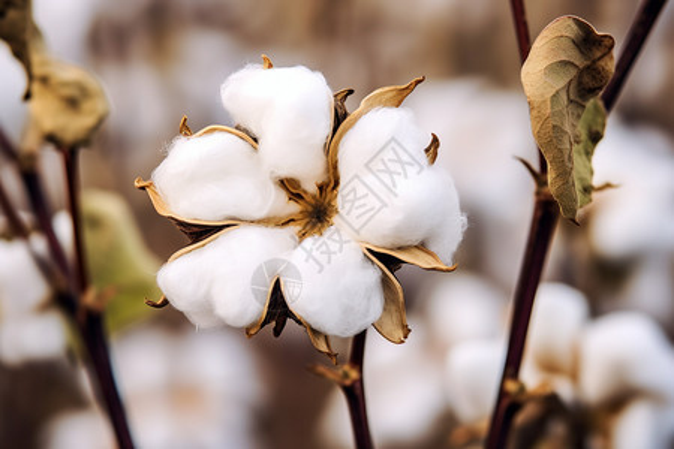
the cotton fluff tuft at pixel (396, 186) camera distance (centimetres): 29.1
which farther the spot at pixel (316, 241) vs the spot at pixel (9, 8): spot at pixel (9, 8)
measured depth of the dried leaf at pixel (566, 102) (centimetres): 30.1
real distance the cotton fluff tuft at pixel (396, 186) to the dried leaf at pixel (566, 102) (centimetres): 4.8
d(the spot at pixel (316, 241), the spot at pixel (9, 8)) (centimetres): 12.4
